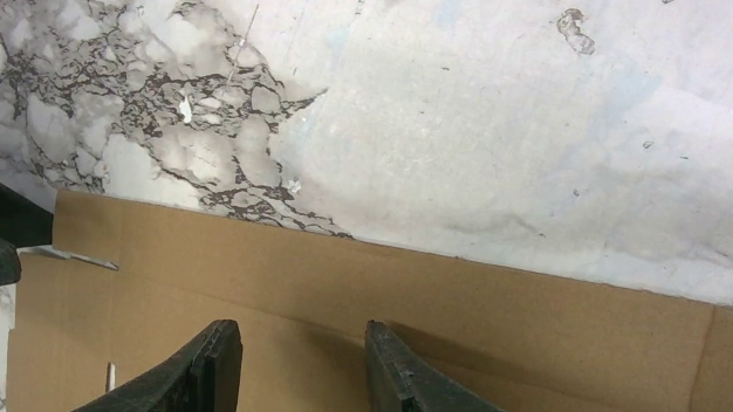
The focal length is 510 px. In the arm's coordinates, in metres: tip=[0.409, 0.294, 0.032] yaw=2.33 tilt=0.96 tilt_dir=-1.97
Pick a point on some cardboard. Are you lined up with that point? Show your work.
Cardboard: pixel (573, 349)
Where the gripper would land if lowered straight down: (325, 325)
Gap right in the picture ≈ 0.071 m
Gap up in the picture ≈ -0.002 m
Picture right, in the arm's axes = (cos(yaw), sin(yaw)) = (cos(2.33), sin(2.33)) = (-0.688, 0.725)
Picture up, in the arm's axes = (-sin(yaw), cos(yaw)) = (-0.725, -0.688)
Move = gap right × picture right + gap up × picture up = 0.071 × (-0.688, 0.725) + (-0.002) × (-0.725, -0.688) = (-0.047, 0.053) m
Goal = tip + move = (0.409, 0.294) + (-0.047, 0.053) = (0.362, 0.347) m
Length of the move = √((-0.047)² + 0.053²) = 0.071 m
Lined up (within 0.02 m)? 0.071 ≥ 0.02, so no
